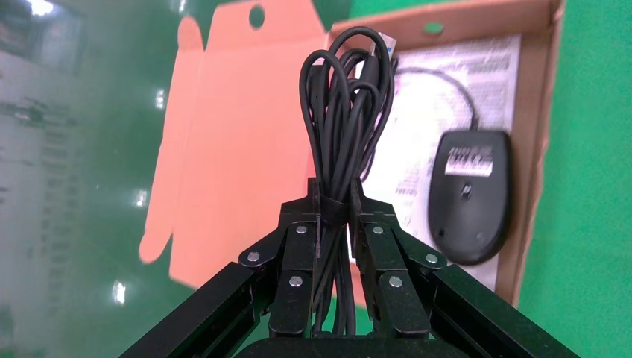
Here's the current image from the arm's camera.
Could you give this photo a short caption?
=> Gripper holding a bundled black cable
the depth at the mouse at (470, 196)?
=> 23.9 centimetres
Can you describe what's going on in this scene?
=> A black gripper is holding a folded bundle of black cable above an open cardboard box. Inside the box, a dark computer mouse lies upside down near a printed sheet of paper. The box rests on a green surface, with a shiny, reflective area to the left.
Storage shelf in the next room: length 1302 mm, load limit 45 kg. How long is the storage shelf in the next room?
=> The storage shelf in the next room is 1302 mm long.
Say which is more distant from the camera: the spot at (346, 199) or the sheet at (445, 86).
=> the sheet at (445, 86)
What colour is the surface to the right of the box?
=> The surface to the right of the box is green.
